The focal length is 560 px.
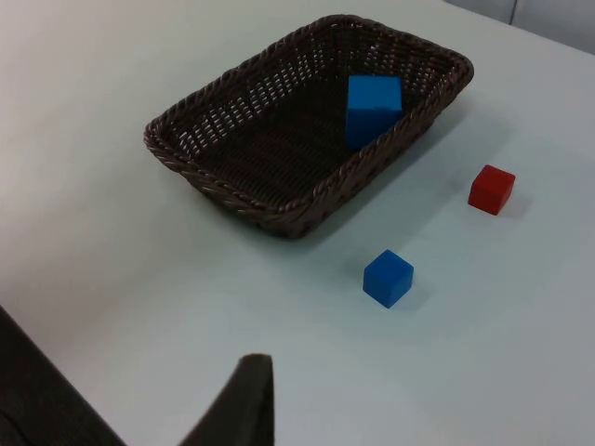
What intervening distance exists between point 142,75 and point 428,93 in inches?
13.37

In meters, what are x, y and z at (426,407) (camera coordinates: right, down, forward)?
(0.092, 0.119, 0.402)

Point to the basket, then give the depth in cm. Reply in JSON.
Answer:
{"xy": [224, 190], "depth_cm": 46.3}

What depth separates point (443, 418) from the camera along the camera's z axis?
397mm

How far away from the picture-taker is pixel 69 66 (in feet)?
2.322

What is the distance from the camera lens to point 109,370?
0.430 meters

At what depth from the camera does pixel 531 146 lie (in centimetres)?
58.4

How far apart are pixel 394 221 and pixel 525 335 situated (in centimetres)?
14.9

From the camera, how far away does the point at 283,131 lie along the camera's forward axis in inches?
23.40

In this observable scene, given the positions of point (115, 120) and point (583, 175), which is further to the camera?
point (115, 120)

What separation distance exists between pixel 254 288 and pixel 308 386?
9.9 centimetres

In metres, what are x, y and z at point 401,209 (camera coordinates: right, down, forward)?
(0.098, -0.028, 0.531)

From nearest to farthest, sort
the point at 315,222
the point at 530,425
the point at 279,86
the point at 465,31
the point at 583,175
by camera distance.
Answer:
the point at 530,425, the point at 315,222, the point at 583,175, the point at 279,86, the point at 465,31

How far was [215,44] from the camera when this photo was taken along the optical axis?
0.733m

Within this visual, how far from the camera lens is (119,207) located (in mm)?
544

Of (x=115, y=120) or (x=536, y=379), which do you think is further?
(x=115, y=120)

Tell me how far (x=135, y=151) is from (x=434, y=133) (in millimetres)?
316

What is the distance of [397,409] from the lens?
40.2cm
